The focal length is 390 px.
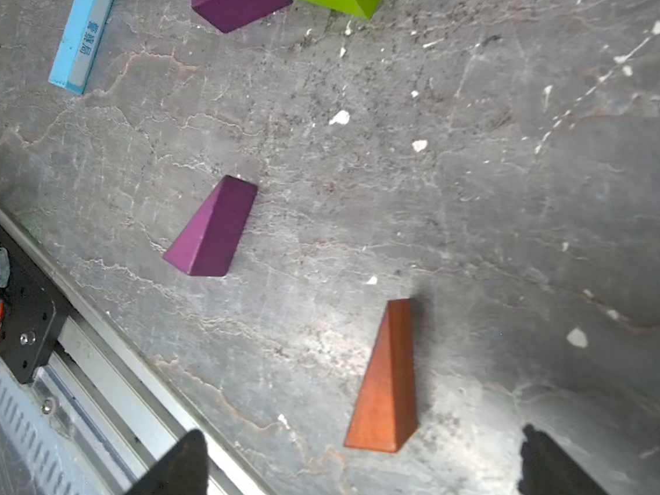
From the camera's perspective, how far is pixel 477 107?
0.612 ft

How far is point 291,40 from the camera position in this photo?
0.248 meters

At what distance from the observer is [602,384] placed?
0.154 meters

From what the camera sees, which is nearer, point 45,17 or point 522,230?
point 522,230

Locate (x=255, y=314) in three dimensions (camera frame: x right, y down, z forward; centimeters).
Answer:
(-4.3, 3.7, 24.4)

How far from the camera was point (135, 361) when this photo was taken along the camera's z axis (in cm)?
29.0

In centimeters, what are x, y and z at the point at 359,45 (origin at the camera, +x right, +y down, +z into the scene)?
(1.8, -11.1, 22.3)

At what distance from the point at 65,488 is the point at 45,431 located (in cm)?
4.3

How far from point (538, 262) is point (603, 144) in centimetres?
5.7

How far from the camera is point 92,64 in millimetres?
348

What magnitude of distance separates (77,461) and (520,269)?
322 mm

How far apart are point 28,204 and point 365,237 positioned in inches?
12.89

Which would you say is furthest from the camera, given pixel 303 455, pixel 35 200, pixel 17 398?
pixel 35 200

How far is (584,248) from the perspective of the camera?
0.160 meters

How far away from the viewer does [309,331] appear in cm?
22.5

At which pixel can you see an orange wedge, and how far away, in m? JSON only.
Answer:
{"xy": [387, 377], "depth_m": 0.170}

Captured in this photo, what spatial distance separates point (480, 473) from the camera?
17.5 cm

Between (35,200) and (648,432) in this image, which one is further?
(35,200)
